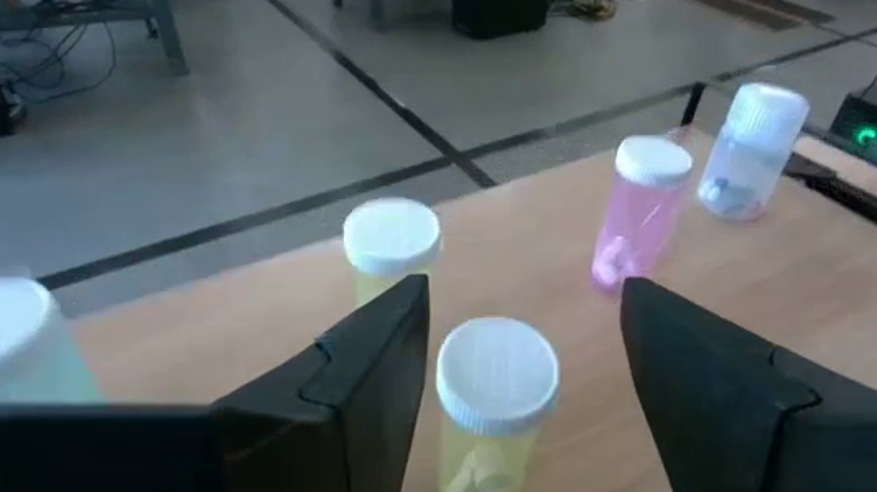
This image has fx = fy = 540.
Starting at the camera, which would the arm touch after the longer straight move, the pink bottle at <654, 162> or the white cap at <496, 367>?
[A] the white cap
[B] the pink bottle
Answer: B
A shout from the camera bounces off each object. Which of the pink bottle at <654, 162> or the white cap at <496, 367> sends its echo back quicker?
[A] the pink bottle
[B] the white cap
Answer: B
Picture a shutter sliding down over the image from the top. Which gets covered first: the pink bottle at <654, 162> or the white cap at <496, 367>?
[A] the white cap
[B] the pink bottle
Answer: B
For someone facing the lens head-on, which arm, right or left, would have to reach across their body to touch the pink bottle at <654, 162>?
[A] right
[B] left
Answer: A
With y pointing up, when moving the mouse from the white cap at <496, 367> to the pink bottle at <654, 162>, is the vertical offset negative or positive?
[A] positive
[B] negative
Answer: A
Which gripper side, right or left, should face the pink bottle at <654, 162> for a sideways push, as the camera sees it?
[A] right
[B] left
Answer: A
